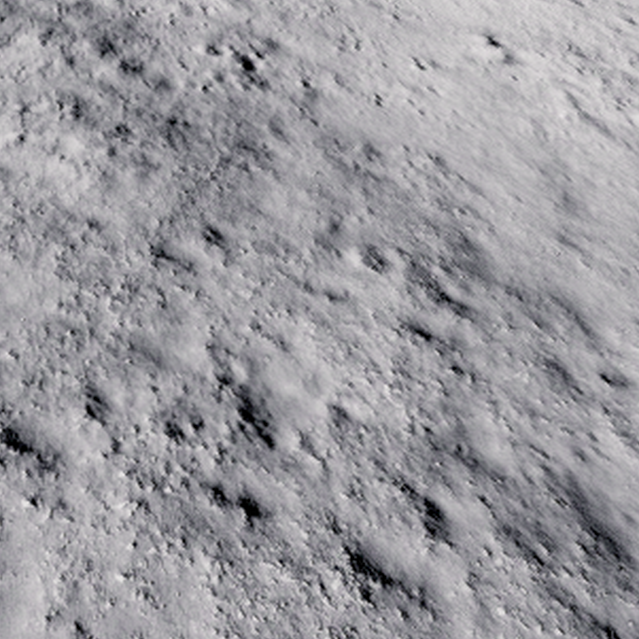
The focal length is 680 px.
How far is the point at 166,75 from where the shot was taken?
15.6 m

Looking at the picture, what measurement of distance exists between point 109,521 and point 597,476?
19.3 ft

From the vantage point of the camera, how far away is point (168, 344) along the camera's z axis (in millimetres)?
9170

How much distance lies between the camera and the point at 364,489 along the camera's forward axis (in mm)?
7972

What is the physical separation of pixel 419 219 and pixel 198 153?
448 centimetres

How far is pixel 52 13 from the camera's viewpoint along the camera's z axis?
56.5 feet

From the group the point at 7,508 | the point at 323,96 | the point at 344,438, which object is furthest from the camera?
the point at 323,96

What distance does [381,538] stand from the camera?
24.6 ft

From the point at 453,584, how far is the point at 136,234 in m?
6.98

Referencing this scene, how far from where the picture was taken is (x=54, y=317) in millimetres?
9125

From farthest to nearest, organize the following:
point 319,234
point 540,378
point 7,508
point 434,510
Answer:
point 319,234
point 540,378
point 434,510
point 7,508

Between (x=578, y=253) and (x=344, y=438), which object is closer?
(x=344, y=438)

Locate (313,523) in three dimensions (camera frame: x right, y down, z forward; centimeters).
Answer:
(-11, 217, 744)

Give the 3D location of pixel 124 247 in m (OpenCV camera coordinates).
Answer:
(-3.17, -1.17, 10.56)

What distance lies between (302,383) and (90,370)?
9.16ft

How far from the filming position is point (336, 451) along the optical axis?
8342 millimetres

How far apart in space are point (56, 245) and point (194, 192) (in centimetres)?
289

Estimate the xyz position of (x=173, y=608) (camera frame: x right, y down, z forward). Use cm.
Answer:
(-141, 270, 637)

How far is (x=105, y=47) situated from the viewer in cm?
1617

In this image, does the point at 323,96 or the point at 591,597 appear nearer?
the point at 591,597

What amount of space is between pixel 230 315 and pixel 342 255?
2.56 metres

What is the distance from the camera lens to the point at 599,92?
1942 centimetres

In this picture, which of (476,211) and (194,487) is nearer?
(194,487)
